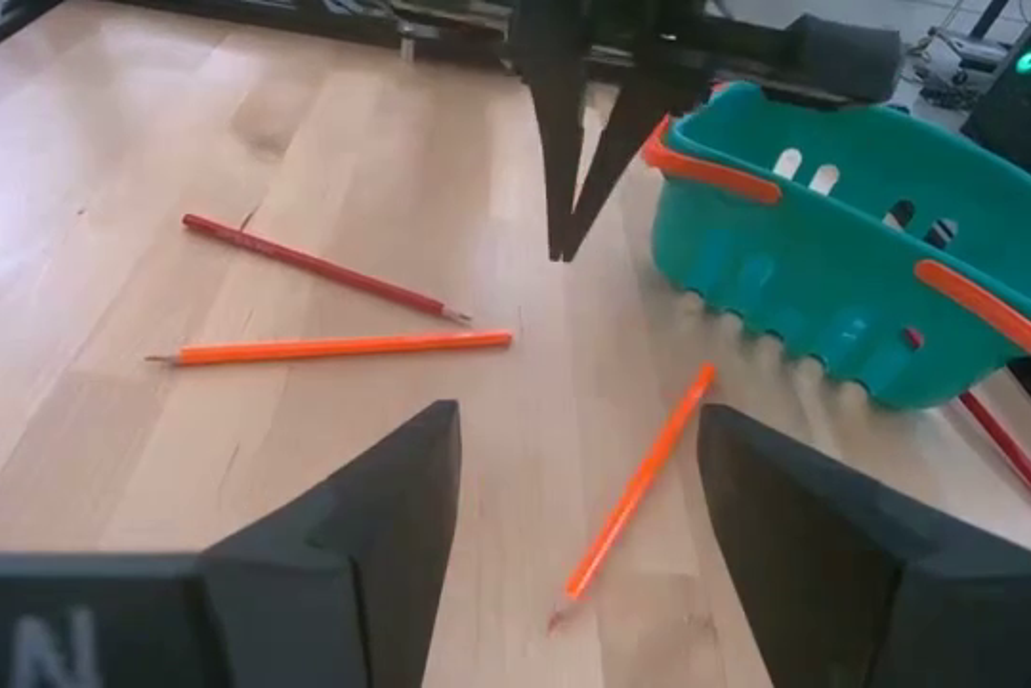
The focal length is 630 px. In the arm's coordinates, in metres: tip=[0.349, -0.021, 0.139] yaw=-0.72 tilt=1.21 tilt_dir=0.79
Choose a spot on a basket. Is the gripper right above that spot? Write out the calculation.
Basket: pixel (869, 243)
Where the gripper would land: below the image
Gap right in the image ≈ 0.159 m
Gap up in the image ≈ 0.173 m
Image right, in the arm's axes = (cos(yaw), sin(yaw)) = (cos(-0.72), sin(-0.72)) = (0.752, -0.659)
Image up, in the arm's axes = (-sin(yaw), cos(yaw)) = (0.659, 0.752)
Move = gap right · image right + gap up · image up = 0.159 · (0.752, -0.659) + 0.173 · (0.659, 0.752) = (0.234, 0.025) m
New position = tip + move = (0.349, -0.021) + (0.234, 0.025) = (0.583, 0.004) m
Length of the move = √(0.234² + 0.025²) = 0.235 m
Lined up (within 0.02 m)? 0.235 ≥ 0.02, so no
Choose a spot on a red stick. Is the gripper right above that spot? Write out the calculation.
Red stick: pixel (1010, 453)
Where the gripper would land: below the image
Gap right in the image ≈ 0.282 m
Gap up in the image ≈ 0.141 m
Image right, in the arm's axes = (cos(yaw), sin(yaw)) = (cos(-0.72), sin(-0.72)) = (0.752, -0.659)
Image up, in the arm's axes = (-sin(yaw), cos(yaw)) = (0.659, 0.752)
Move = gap right · image right + gap up · image up = 0.282 · (0.752, -0.659) + 0.141 · (0.659, 0.752) = (0.305, -0.080) m
New position = tip + move = (0.349, -0.021) + (0.305, -0.080) = (0.654, -0.101) m
Length of the move = √(0.305² + (-0.080)²) = 0.315 m
Lined up (within 0.02 m)? 0.315 ≥ 0.02, so no
